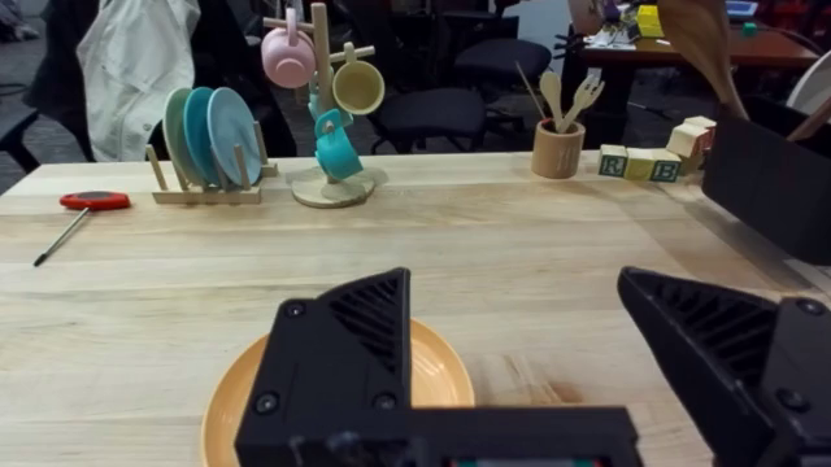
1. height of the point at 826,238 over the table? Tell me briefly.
Relative to the table, the height of the point at 826,238 is 4.8 centimetres.
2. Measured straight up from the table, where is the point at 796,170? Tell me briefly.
The point at 796,170 is 9.2 centimetres above the table.
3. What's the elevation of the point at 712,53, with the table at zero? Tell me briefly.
Relative to the table, the height of the point at 712,53 is 15.5 centimetres.
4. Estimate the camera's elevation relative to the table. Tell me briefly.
The lens's height over the table is 29.6 centimetres.
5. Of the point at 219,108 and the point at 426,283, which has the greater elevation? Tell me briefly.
The one that's higher is the point at 219,108.
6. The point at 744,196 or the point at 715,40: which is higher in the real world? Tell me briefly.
Of the point at 744,196 and the point at 715,40, the point at 715,40 is higher.
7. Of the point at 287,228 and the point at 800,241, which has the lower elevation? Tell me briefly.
Of the point at 287,228 and the point at 800,241, the point at 287,228 is lower.
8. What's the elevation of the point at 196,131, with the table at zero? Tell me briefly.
Measured up from the table, the point at 196,131 is at 6.2 centimetres.
